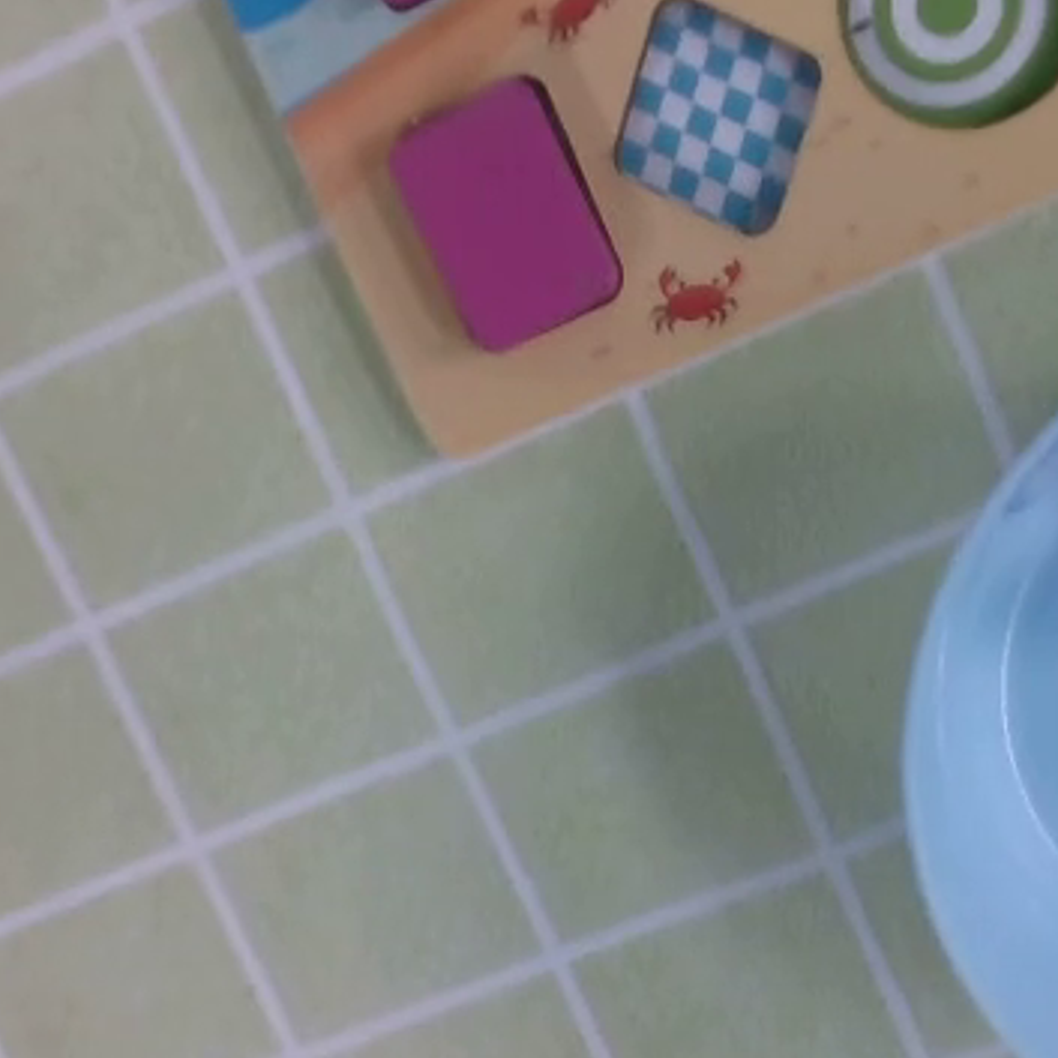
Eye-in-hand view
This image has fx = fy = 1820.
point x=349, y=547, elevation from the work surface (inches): 0.0
